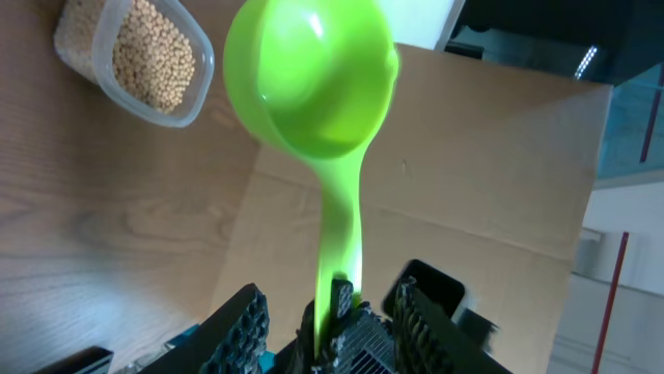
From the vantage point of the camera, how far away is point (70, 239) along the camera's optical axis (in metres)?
0.381

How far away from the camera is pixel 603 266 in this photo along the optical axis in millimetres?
2320

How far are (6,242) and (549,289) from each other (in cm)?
87.9

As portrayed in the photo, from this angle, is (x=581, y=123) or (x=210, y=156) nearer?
(x=210, y=156)

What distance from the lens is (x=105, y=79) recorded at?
284mm

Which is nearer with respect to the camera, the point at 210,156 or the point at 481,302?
the point at 210,156

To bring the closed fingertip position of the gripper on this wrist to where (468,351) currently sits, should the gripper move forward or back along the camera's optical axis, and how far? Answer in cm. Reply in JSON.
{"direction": "back", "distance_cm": 3.5}

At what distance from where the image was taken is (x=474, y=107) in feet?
2.524

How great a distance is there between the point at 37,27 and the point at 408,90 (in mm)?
676

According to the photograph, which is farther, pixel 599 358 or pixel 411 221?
pixel 599 358

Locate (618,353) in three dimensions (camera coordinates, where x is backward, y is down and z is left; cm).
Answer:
(-219.4, 109.1, -186.7)

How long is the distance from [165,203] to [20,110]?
0.262 meters

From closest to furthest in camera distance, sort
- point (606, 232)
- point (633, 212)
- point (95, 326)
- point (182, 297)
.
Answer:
point (95, 326) < point (182, 297) < point (633, 212) < point (606, 232)

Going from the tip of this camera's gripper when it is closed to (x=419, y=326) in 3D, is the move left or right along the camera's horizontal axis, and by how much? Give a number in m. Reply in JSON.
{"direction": "right", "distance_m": 0.021}

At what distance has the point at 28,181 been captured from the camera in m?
0.317

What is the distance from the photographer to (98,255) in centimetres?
43.0

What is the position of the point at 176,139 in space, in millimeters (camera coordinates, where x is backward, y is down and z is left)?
(-522, -74, 245)

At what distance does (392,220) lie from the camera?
0.772 m

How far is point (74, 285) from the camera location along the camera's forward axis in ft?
1.336

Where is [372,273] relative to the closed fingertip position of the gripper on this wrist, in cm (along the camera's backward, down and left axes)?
(-67.2, 16.2, -8.8)

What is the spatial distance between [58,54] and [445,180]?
688 millimetres

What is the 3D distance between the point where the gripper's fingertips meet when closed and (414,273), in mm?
126

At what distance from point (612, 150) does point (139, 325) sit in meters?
2.841

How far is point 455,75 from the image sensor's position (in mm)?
787

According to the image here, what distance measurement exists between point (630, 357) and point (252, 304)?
306.2cm

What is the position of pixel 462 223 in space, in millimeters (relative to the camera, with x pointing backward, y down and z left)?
(-749, 81, -284)

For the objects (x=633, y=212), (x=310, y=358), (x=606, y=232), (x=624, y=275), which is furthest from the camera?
(x=606, y=232)
